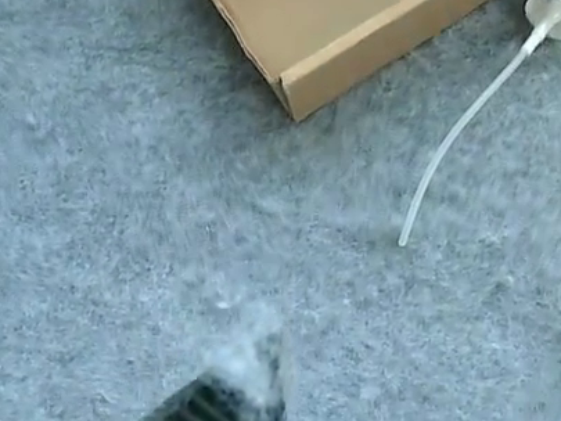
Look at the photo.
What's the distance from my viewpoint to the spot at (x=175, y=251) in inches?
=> About 10.3 in.
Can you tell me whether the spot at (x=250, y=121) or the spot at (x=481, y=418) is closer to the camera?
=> The spot at (x=481, y=418).
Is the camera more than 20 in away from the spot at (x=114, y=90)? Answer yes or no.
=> No.
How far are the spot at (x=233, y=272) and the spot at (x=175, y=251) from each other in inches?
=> About 1.0 in.
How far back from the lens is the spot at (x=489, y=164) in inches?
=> About 9.7 in.
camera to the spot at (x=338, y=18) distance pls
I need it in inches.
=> About 10.6 in.
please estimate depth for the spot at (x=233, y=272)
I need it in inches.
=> About 10.0 in.
